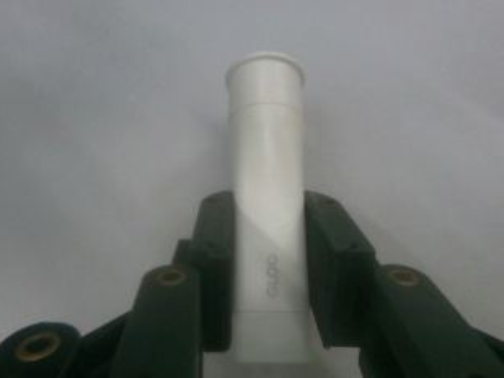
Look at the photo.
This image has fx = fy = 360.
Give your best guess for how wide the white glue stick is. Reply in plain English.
To fit around the white glue stick, the fingers should spread 0.016 m.
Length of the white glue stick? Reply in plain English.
The longest visible dimension of the white glue stick is 0.074 m.
